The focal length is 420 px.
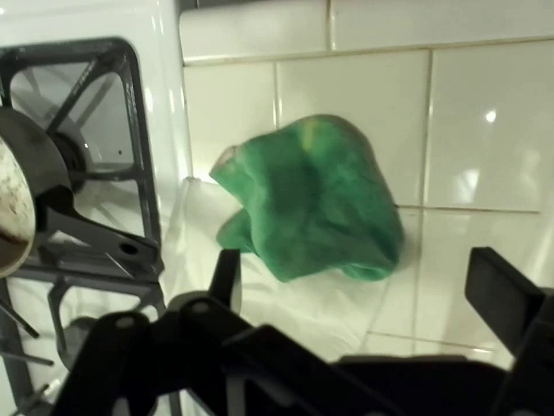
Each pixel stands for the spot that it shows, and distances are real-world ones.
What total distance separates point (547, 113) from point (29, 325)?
0.557 m

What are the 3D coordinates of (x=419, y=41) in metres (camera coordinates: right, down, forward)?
(0.098, -0.113, 0.290)

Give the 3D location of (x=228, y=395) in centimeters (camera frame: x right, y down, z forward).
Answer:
(-1.1, 4.4, 9.9)

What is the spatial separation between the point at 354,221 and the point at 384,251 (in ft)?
0.105

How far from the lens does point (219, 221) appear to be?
0.371 metres

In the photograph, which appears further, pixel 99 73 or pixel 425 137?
pixel 99 73

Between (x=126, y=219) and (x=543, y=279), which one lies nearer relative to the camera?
(x=543, y=279)

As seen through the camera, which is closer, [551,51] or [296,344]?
[296,344]

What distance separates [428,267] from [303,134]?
0.467ft

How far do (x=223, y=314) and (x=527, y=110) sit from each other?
0.864 feet

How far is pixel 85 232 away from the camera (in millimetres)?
347

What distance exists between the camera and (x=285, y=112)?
33.5cm

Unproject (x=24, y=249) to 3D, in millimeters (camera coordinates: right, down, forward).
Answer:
(-244, 40, 410)

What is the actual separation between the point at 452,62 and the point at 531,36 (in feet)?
0.156

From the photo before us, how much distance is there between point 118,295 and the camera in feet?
1.569

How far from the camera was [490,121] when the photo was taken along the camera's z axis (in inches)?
11.38

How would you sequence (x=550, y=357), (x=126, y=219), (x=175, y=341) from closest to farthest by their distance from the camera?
(x=550, y=357)
(x=175, y=341)
(x=126, y=219)

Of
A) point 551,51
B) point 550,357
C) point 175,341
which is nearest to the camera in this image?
point 550,357

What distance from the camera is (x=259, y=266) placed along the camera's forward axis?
0.369m

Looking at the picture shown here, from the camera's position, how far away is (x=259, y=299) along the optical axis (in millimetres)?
373

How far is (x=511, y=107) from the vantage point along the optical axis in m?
0.283

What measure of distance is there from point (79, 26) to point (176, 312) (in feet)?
1.157

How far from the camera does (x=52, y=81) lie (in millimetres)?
414
